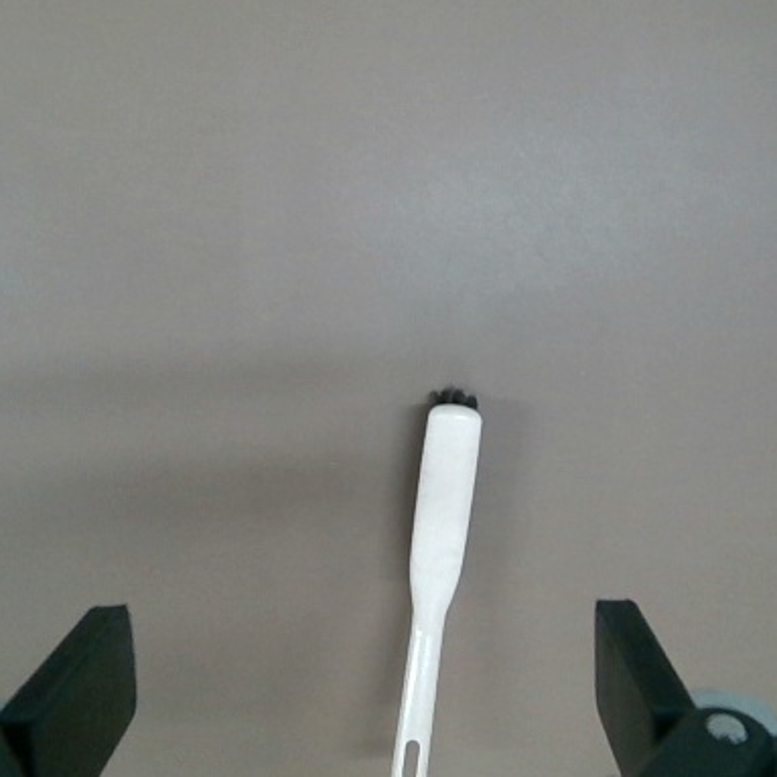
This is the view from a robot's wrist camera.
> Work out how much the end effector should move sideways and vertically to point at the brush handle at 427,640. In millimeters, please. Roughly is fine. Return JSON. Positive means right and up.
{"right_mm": 21, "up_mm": -207}
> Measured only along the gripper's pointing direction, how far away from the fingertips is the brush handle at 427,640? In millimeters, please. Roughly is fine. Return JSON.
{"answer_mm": 375}
